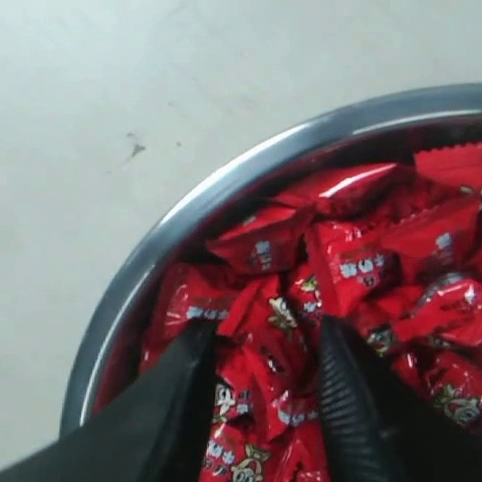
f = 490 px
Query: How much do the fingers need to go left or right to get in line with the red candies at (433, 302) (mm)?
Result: right: 48 millimetres
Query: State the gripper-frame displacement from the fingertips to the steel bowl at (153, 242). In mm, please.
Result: left: 31 millimetres, up: 19 millimetres and forward: 24 millimetres
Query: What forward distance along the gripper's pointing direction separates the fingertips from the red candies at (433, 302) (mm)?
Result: about 23 millimetres
